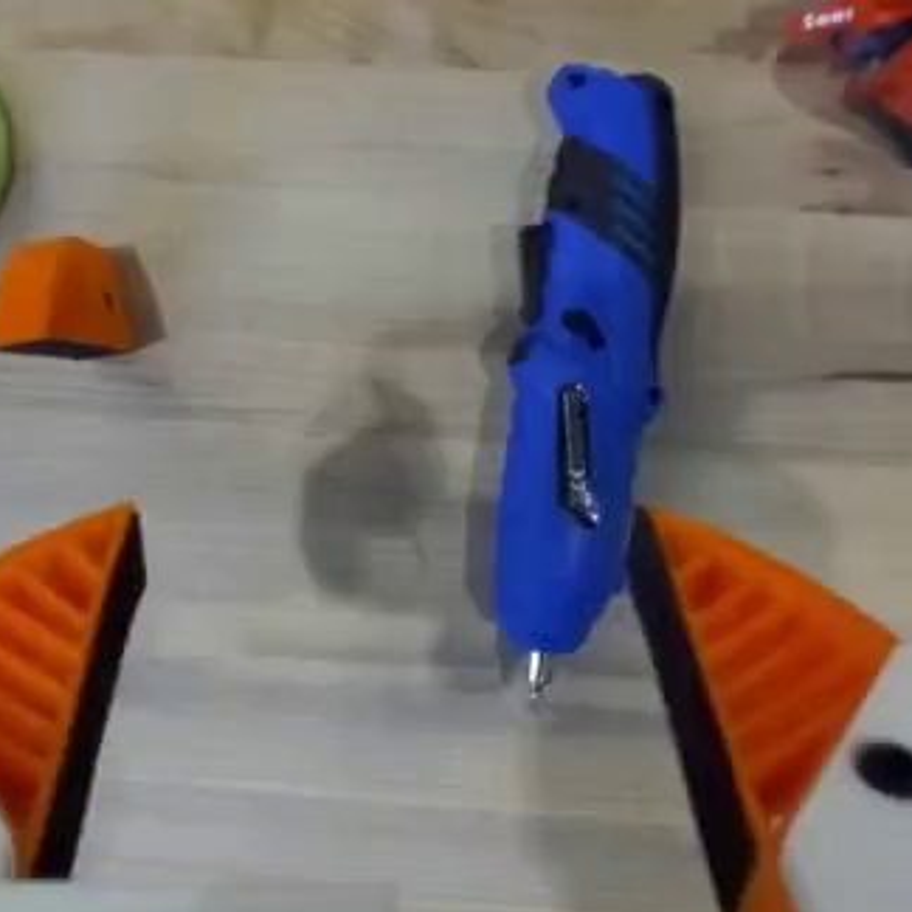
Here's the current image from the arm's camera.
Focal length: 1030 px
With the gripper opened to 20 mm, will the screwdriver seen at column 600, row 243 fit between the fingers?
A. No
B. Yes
A.
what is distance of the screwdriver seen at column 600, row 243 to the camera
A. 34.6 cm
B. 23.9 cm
A.
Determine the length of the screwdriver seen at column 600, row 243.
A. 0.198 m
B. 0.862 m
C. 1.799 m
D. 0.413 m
A.
